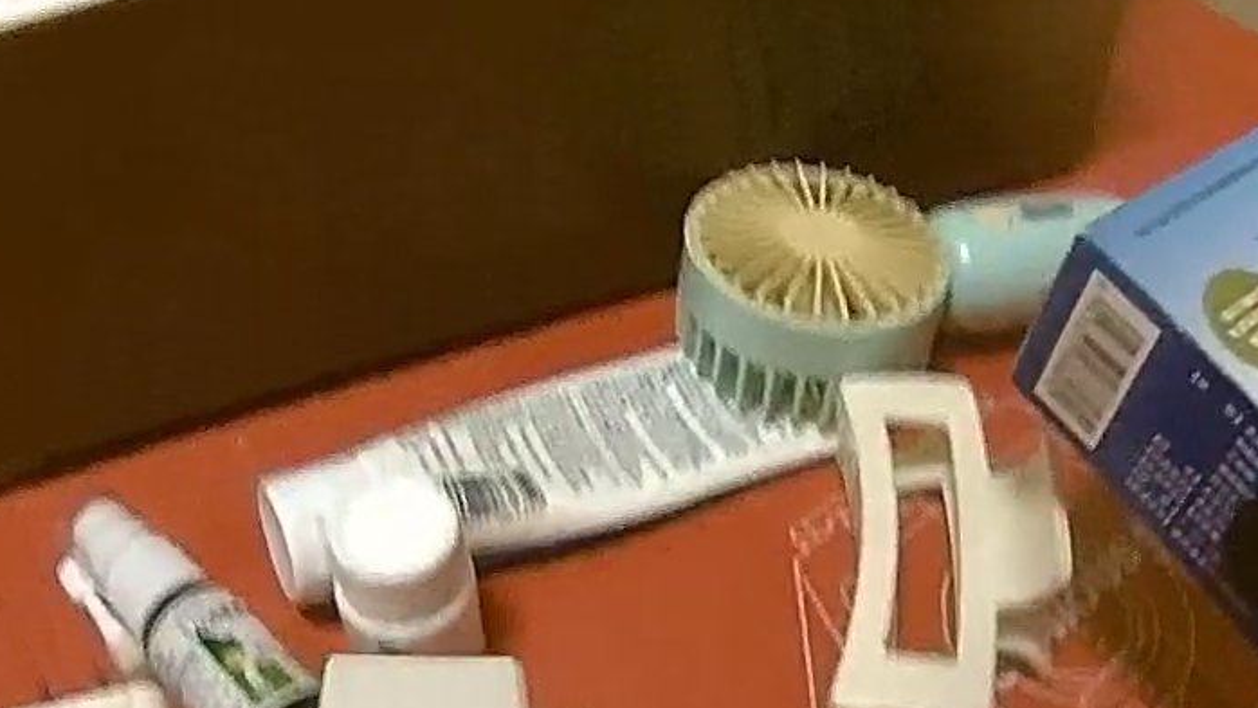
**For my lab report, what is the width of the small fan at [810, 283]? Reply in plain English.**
I'd say 6.0 cm.

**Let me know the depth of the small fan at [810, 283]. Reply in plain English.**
Roughly 29.2 cm from the viewpoint.

